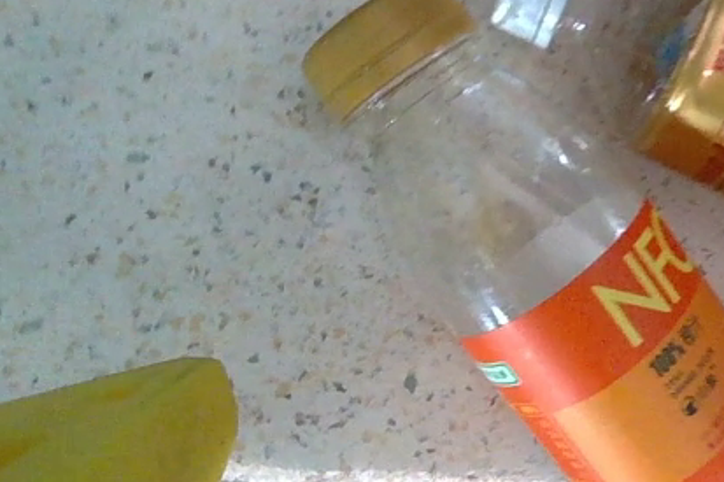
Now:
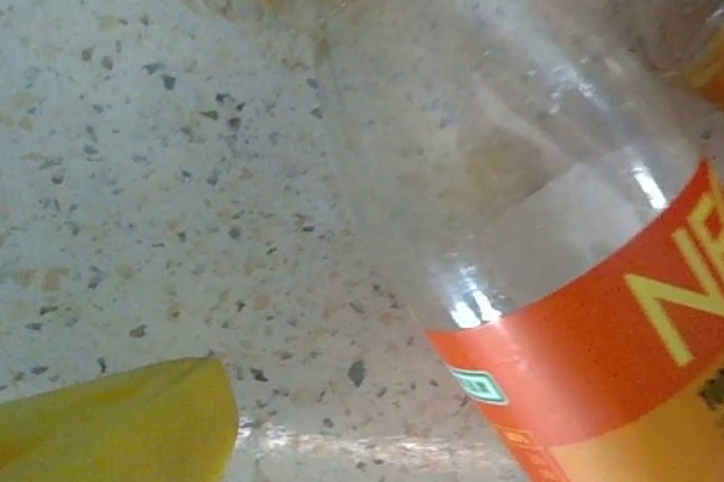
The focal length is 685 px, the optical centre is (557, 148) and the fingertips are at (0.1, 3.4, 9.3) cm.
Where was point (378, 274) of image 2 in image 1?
[422, 305]
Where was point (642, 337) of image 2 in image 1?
[606, 328]
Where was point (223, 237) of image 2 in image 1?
[309, 286]
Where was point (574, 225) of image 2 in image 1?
[556, 255]
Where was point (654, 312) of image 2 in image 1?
[614, 311]
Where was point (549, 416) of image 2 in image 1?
[549, 389]
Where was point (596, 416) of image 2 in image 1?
[581, 386]
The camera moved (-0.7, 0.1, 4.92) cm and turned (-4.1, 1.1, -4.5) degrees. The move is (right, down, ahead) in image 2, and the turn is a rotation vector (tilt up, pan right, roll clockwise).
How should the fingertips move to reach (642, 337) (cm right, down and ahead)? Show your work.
Match in image 1: (606, 328)
Lens distortion: small
Corrected for the turn = (606, 328) rotated by (4.1, -1.1, 4.5) degrees = (580, 279)
Disparity in x = 580 - 642 = -62 px
Pixels from centre = 580 - 557 = 23 px
Depth = (focal length * move right - pixels from centre * move ahead) / disparity = (685 * (-0.7) - 23 * 4.92) / (-62) = (-479.5 - 113.16) / (-62) = -592.66 / (-62) = 9.6 cm
Right of the camera = (x - centre x) * depth / focal length = (642 - 557) * 9.6 / 685 = 1.2 cm
Down from the camera = (y - centre y) * depth / focal length = (337 - 148) * 9.6 / 685 = 2.6 cm
From the fingertips = (right, down, depth) - fingertips = (1.2, 2.6, 9.6) - (0.1, 3.4, 9.3) = (1.1, -0.8, 0.3) cm
Between the fingers? maybe
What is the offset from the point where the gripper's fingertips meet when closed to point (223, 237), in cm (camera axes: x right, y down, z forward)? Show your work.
Match in image 1: (309, 286)
Lens distortion: small
Corrected for the turn = (309, 286) rotated by (4.1, -1.1, 4.5) degrees = (289, 216)
Disparity in x = 289 - 223 = 66 px
Pixels from centre = 289 - 557 = -268 px
Depth = (focal length * move right - pixels from centre * move ahead) / disparity = (685 * (-0.7) - (-268) * 4.92) / 66 = (-479.5 - (-1318.56)) / 66 = 839.06 / 66 = 12.7 cm
Right of the camera = (x - centre x) * depth / focal length = (223 - 557) * 12.7 / 685 = -6.2 cm
Down from the camera = (y - centre y) * depth / focal length = (237 - 148) * 12.7 / 685 = 1.7 cm
From the fingertips = (right, down, depth) - fingertips = (-6.2, 1.7, 12.7) - (0.1, 3.4, 9.3) = (-6.3, -1.7, 3.4) cm
Between the fingers? no
